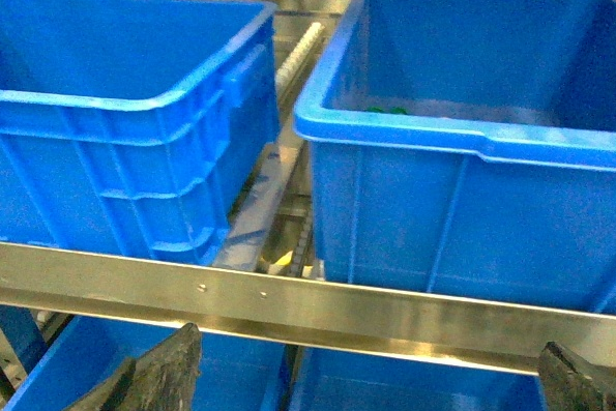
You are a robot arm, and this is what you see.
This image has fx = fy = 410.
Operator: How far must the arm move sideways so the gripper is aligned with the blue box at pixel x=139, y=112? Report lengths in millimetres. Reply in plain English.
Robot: Taken left-right from the claw, the blue box at pixel x=139, y=112 is located 140 millimeters to the left.
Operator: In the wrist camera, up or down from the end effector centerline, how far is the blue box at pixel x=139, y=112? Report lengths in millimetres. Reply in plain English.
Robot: The up/down move of the end effector in its own frame that lines it up with the blue box at pixel x=139, y=112 is 12 millimeters up.
